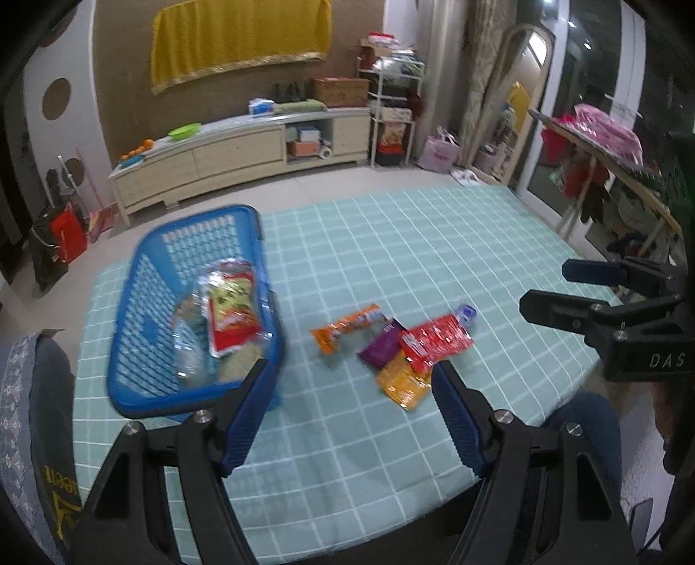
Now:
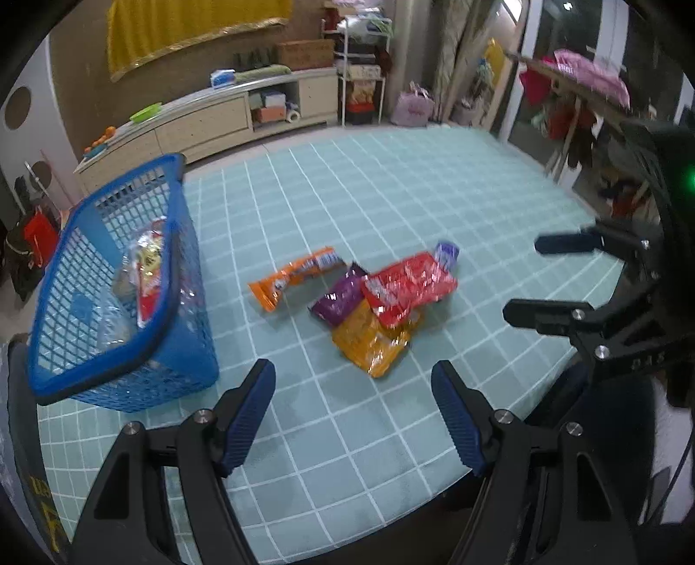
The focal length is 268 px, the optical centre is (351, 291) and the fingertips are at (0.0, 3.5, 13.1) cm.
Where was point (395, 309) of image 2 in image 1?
[425, 358]
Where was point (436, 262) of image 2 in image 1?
[458, 322]
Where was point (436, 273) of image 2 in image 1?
[457, 332]
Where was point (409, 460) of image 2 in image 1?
[428, 472]
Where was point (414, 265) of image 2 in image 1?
[440, 324]
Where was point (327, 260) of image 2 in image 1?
[374, 316]
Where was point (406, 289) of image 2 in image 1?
[434, 343]
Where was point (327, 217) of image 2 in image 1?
[371, 276]
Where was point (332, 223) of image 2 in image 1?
[375, 281]
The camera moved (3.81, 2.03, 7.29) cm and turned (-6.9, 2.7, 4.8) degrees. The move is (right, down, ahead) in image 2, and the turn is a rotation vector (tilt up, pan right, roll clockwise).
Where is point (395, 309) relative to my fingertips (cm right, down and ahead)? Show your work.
In image 1: (425, 358)
Lens distortion: too large to triangulate
Estimated depth ≈ 24.8 cm
Right of the camera = (x − centre x) × depth ÷ focal length = (395 − 351) × 24.8 ÷ 268 = 4.1 cm
Down from the camera = (y − centre y) × depth ÷ focal length = (309 − 291) × 24.8 ÷ 268 = 1.7 cm
From the fingertips = (right, down, depth) − fingertips = (4.1, 1.7, 24.8) − (0.0, 3.5, 13.1) = (4.1, -1.8, 11.7) cm
If I closed now, would that point be between the fingertips? no
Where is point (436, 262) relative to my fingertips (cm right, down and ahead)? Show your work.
In image 1: (458, 322)
Lens distortion: too large to triangulate
Estimated depth ≈ 27.2 cm
Right of the camera ≈ 8.9 cm
Down from the camera ≈ -3.1 cm
From the fingertips = (right, down, depth) − fingertips = (8.9, -3.1, 27.2) − (0.0, 3.5, 13.1) = (8.9, -6.6, 14.1) cm
If I closed now, would that point be between the fingertips? no
